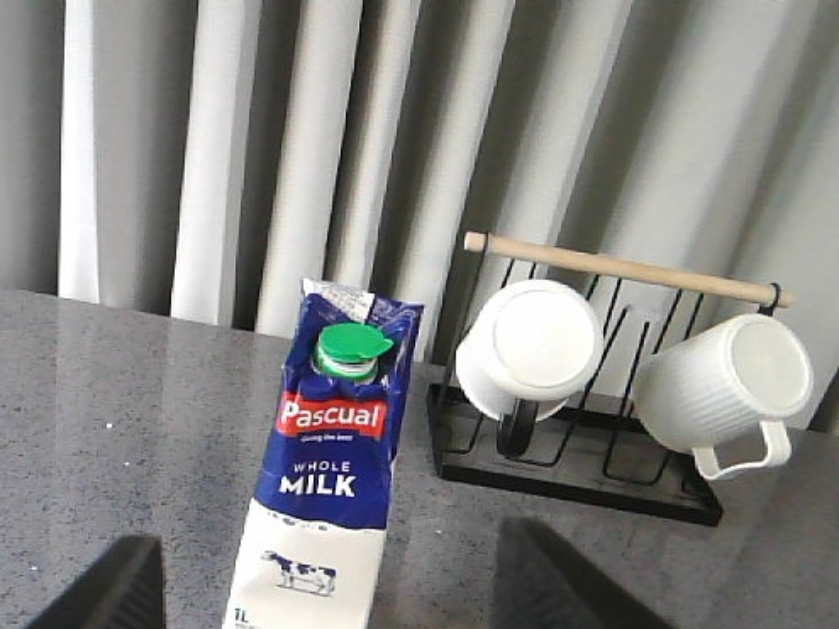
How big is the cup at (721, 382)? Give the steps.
Physical span ~ 10.2 cm
Edge pixels: (698, 334), (761, 467)
Apparent span = sqrt((761 - 698)**2 + (467 - 334)**2) = 147 px
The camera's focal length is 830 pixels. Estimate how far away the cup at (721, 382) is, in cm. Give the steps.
Distance = focal length * physical span / apparent span = 830 * 10.2 / 147 = 57.6 cm
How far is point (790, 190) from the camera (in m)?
0.745
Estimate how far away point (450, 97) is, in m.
0.705
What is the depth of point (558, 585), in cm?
9.4
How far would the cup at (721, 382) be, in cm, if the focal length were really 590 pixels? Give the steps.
Distance = focal length * physical span / apparent span = 590 * 10.2 / 147 = 40.9 cm
